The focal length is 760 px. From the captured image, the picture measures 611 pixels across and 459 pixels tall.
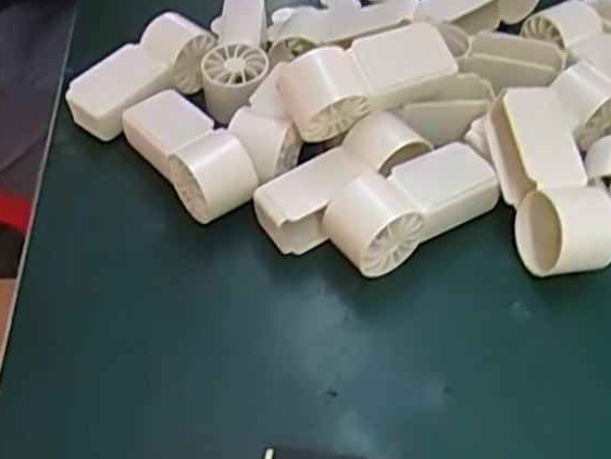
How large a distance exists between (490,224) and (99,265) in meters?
0.202

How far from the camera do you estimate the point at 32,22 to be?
660 mm

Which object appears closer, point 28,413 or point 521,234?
point 28,413

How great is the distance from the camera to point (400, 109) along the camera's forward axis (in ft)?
1.366

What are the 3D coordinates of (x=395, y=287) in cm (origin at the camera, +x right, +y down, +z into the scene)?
(4.4, 2.9, 38.0)

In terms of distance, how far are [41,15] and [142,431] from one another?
46.8 cm

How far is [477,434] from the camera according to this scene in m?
0.319

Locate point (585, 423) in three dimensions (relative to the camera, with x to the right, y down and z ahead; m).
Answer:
(0.119, 0.082, 0.327)

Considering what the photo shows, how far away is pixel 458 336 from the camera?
353 mm

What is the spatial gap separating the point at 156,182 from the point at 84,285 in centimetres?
7.4

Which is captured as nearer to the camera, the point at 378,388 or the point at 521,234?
the point at 378,388

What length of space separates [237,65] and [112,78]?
0.078 m

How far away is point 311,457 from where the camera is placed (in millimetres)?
307

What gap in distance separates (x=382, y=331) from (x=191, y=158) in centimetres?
13.1

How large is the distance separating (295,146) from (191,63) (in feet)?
0.326

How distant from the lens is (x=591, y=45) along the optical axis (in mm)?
464

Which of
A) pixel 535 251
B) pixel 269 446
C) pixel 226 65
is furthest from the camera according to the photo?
pixel 226 65

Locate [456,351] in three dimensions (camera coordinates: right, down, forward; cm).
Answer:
(6.8, 5.5, 34.7)

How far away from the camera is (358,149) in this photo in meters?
0.397

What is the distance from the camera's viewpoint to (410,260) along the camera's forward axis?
1.273 ft

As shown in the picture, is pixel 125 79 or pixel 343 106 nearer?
pixel 343 106

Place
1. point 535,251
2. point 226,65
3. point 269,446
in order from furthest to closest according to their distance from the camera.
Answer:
1. point 226,65
2. point 535,251
3. point 269,446

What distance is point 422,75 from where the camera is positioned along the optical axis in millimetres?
402
